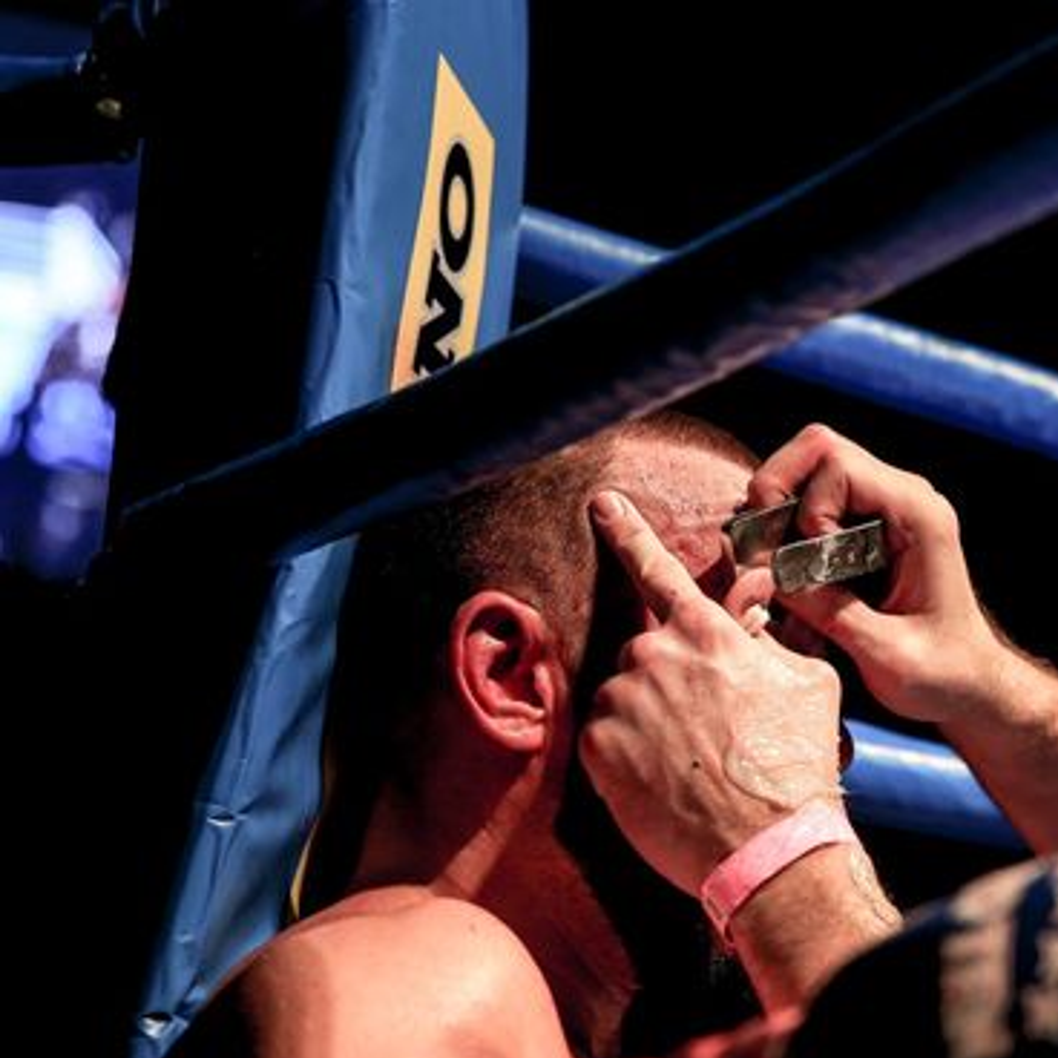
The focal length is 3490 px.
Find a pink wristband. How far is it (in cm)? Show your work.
Pixel: (771, 858)
Endpoints: (702, 907), (840, 809)
Apparent size = sqrt((840 - 702)^2 + (907 - 809)^2) = 169 px
Actual size ≈ 6.5 cm
Distance from the camera = focal length * actual size / apparent size = 3490 * 6.5 / 169 = 134.2 cm
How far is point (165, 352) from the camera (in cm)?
133.5
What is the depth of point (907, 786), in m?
1.657
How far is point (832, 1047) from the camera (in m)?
0.912
